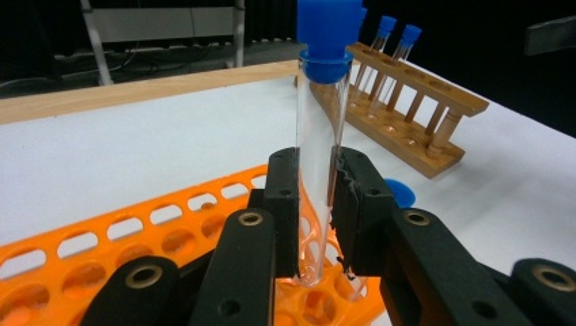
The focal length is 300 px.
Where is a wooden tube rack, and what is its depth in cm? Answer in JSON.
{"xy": [419, 143], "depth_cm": 34.0}
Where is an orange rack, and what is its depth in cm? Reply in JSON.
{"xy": [59, 265], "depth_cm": 14.3}
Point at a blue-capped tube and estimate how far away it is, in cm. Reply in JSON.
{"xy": [329, 16], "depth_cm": 5.6}
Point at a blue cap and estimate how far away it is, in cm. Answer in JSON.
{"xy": [386, 21], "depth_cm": 32.0}
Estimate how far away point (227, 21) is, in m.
1.710
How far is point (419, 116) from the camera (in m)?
0.422
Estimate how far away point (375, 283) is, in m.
0.158
